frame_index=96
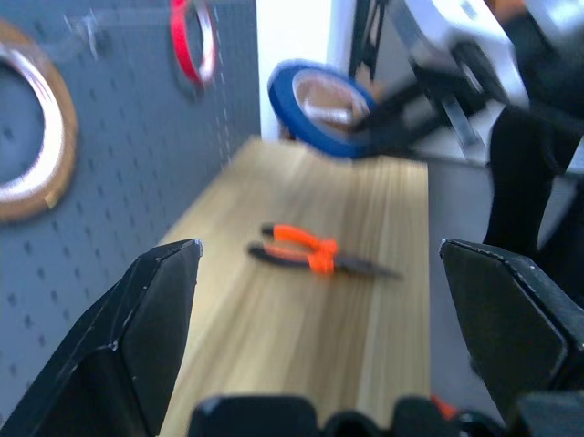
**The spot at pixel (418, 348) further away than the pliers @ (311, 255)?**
No

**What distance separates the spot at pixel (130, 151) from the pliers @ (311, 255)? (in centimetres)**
19.9 cm

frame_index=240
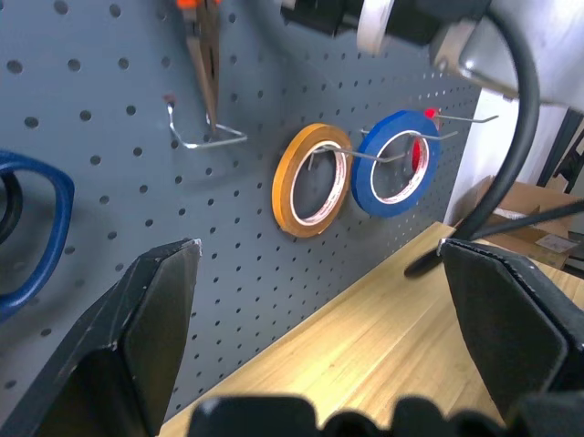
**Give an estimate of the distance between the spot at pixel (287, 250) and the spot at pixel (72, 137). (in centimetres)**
21.5 cm

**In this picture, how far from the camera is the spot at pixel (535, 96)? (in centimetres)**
12.0 cm

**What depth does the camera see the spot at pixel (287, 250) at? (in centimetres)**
35.3 cm

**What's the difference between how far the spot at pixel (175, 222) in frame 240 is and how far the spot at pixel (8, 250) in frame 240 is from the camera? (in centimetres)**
7.0 cm

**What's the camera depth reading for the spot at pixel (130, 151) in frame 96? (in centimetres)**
30.7 cm

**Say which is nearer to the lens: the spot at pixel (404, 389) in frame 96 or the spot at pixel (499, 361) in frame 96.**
The spot at pixel (499, 361) in frame 96

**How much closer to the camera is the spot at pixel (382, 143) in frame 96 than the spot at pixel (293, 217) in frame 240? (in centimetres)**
6.6 cm

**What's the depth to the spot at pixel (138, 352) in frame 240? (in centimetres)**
6.5 cm

